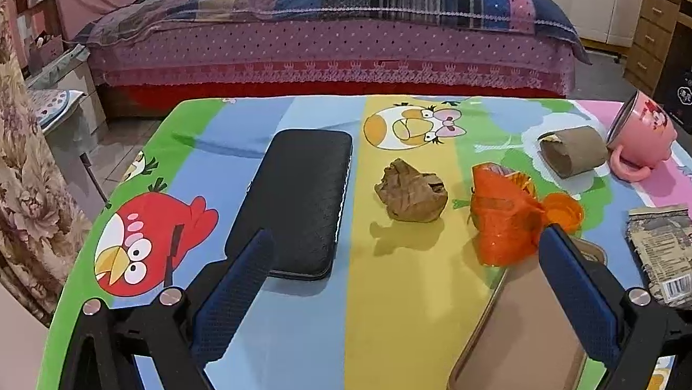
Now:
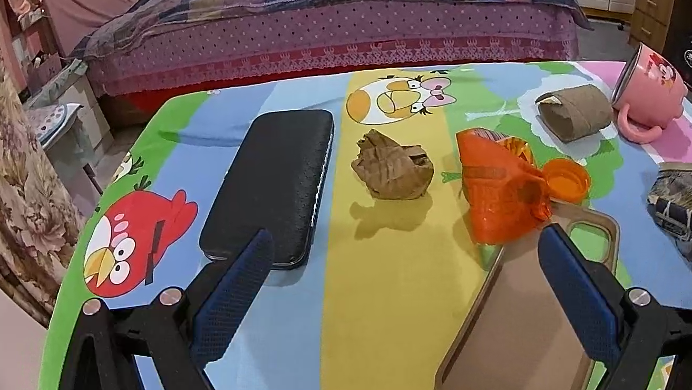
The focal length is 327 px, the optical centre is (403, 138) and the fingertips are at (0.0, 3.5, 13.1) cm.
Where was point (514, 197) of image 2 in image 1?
[519, 225]
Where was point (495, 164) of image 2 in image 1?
[505, 196]
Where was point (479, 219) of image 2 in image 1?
[488, 244]
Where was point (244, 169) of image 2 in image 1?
[267, 182]
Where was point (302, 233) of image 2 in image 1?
[327, 249]
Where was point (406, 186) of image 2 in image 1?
[425, 211]
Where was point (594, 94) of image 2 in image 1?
[591, 135]
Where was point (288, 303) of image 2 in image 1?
[309, 311]
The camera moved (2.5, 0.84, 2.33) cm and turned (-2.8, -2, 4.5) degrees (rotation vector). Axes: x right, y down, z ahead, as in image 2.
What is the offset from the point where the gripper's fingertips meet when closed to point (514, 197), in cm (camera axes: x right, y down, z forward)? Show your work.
Match in image 1: (519, 225)
Lens distortion: too large to triangulate
Estimated depth ≈ 18.5 cm
Right of the camera ≈ 6.6 cm
Down from the camera ≈ 3.5 cm
From the fingertips = (right, down, depth) − fingertips = (6.6, 3.5, 18.5) − (0.0, 3.5, 13.1) = (6.6, 0.0, 5.4) cm
Would closing now pinch that exact spot? no
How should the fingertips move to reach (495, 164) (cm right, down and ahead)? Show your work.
Match in image 1: (505, 196)
Lens distortion: too large to triangulate
Estimated depth ≈ 18.7 cm
Right of the camera = (x − centre x) × depth / focal length = (495 − 403) × 18.7 / 327 = 5.3 cm
Down from the camera = (y − centre y) × depth / focal length = (164 − 138) × 18.7 / 327 = 1.5 cm
From the fingertips = (right, down, depth) − fingertips = (5.3, 1.5, 18.7) − (0.0, 3.5, 13.1) = (5.3, -2.0, 5.6) cm
Would closing now pinch that exact spot? no
